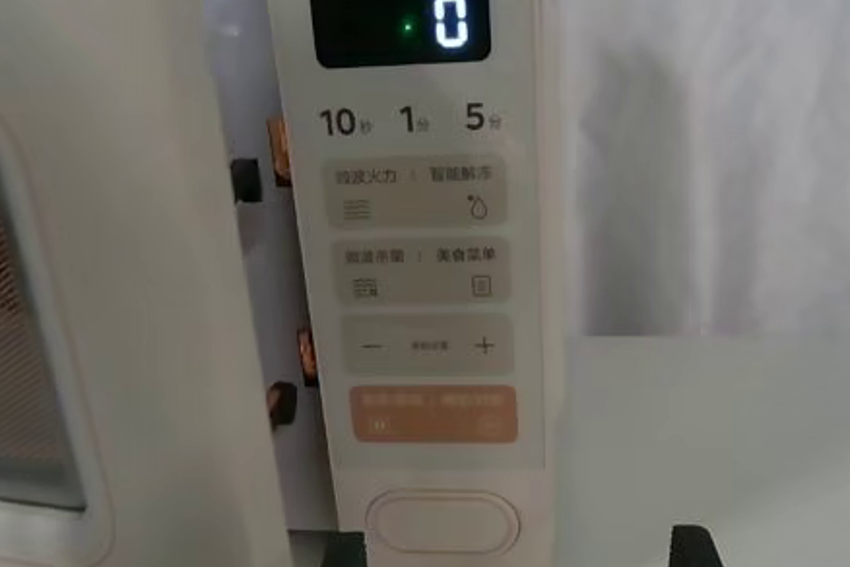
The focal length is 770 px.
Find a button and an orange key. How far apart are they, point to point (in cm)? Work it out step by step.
Button: pixel (441, 523), depth ≈ 28.6 cm
Orange key: pixel (435, 412), depth ≈ 26.9 cm
Difference in the image plane ≈ 4.4 cm
Depth difference = 28.6 − 26.9 = 1.7 cm
Straight-line distance = √(difference in the image plane² + depth difference²) = √(4.4² + 1.7²) = 4.7 cm
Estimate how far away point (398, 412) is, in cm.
27.0
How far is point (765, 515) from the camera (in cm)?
34.7
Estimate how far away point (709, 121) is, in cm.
55.4
